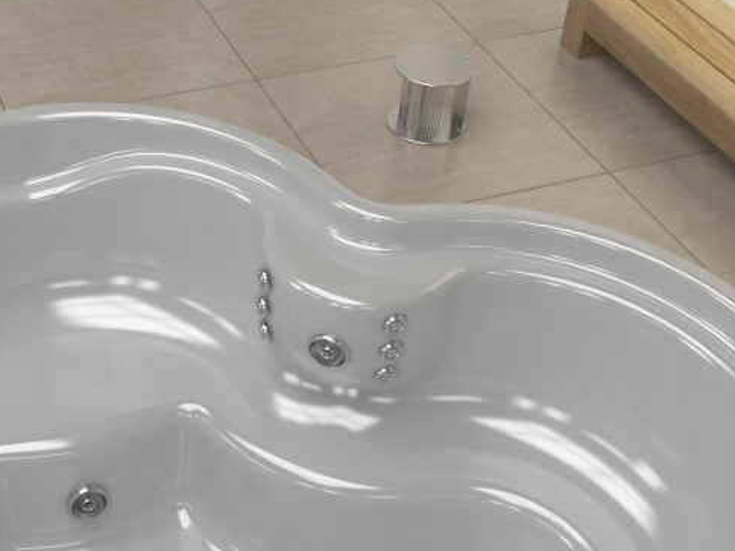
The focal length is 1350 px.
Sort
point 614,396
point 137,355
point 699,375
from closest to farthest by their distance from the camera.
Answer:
point 699,375
point 614,396
point 137,355

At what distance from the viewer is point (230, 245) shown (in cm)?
255

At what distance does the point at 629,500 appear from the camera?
2412 millimetres

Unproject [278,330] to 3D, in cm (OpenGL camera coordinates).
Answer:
(-16, -10, -238)

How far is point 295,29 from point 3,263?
794 mm

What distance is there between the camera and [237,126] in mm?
2504

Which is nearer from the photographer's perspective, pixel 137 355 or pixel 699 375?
pixel 699 375

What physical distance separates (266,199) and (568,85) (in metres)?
0.71

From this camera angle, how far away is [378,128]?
258 cm

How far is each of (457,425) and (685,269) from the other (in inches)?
20.0

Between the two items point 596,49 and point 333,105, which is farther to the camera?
point 596,49

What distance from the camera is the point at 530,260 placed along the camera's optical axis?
7.81 feet

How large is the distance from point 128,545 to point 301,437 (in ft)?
1.33

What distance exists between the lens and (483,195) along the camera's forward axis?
2.44 m

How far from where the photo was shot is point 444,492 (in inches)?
95.5

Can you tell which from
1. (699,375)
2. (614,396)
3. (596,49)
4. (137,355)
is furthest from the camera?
(596,49)

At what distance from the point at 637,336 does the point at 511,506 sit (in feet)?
1.24

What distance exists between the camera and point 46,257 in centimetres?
261

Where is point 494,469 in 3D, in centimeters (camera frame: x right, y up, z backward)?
(23, -35, -246)

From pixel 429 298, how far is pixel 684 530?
22.9 inches

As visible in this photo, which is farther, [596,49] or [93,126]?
[596,49]

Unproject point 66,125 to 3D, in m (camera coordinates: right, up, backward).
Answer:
(-0.57, 0.28, -2.50)

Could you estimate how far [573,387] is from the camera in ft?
8.10
